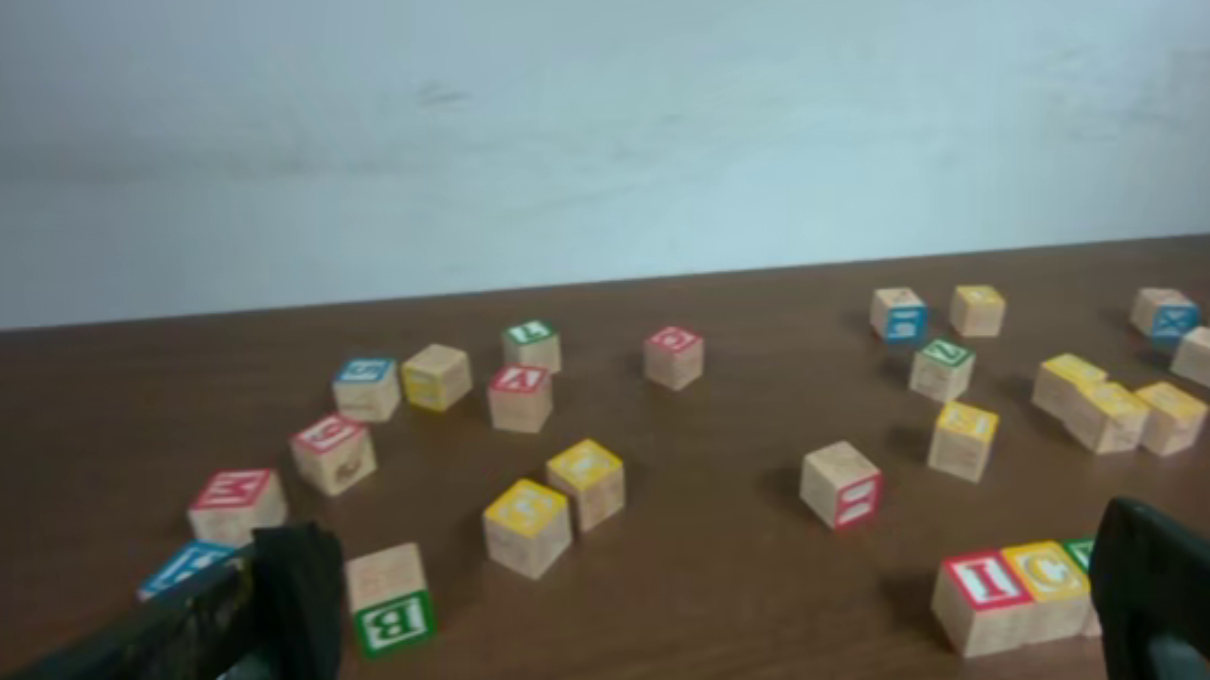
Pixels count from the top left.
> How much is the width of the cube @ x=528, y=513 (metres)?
0.044
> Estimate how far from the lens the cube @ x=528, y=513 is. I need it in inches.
13.9
